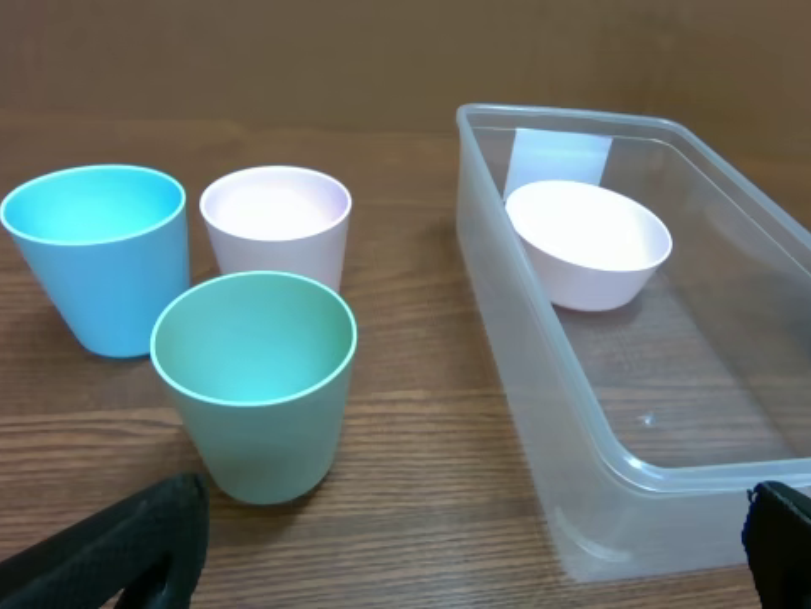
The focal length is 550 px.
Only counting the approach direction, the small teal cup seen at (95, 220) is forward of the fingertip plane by 21.4cm.
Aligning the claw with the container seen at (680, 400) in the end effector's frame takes 12.3cm right and 13.0cm down.
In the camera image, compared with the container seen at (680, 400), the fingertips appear lower.
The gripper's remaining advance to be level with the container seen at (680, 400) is 20.9cm.
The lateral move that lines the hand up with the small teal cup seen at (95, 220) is 21.0cm left.
